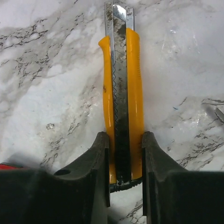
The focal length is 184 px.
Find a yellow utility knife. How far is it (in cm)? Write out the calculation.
Position in the image: (135, 70)
Edges: (103, 96), (142, 94)
Span in the image = sqrt((142 - 103)**2 + (96 - 94)**2) = 39 px
Physical span ~ 2.8 cm
Depth = focal length * physical span / span in the image = 184 * 2.8 / 39 = 13.2 cm
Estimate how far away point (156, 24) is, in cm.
13.7
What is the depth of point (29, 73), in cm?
14.4
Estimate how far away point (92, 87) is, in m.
0.147
